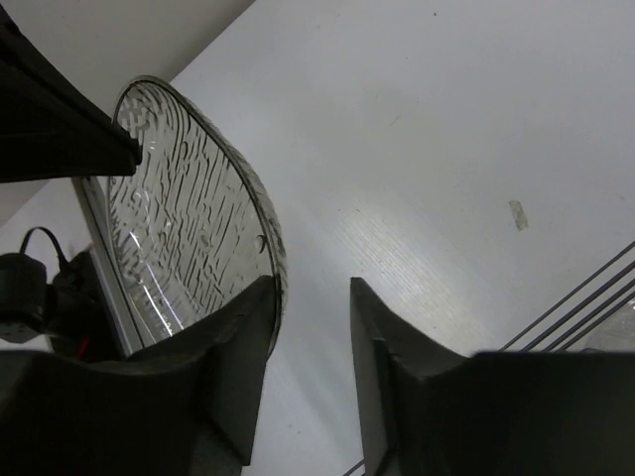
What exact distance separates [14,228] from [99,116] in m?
0.626

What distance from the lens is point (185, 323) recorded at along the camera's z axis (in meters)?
0.208

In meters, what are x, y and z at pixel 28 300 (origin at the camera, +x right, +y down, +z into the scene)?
(-0.324, 0.072, 0.418)

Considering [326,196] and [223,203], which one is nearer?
[223,203]

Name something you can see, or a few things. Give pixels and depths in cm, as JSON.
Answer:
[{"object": "plate", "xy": [189, 228], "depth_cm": 20.2}]

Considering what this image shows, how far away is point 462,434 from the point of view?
1.29 inches

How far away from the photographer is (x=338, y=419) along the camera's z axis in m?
0.359

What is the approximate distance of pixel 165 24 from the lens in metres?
0.602

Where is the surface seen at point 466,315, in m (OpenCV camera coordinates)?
(0.126, 0.072, 0.348)

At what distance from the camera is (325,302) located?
1.325ft

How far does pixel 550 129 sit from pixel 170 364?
0.415 metres

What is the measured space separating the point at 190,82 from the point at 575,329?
2.019 ft

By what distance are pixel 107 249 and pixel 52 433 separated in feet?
1.997

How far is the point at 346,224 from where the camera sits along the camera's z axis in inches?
16.76

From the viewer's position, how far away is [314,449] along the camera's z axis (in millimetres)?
359

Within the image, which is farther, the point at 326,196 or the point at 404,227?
the point at 326,196

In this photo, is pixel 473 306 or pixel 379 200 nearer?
pixel 473 306

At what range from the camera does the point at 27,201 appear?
2.205ft
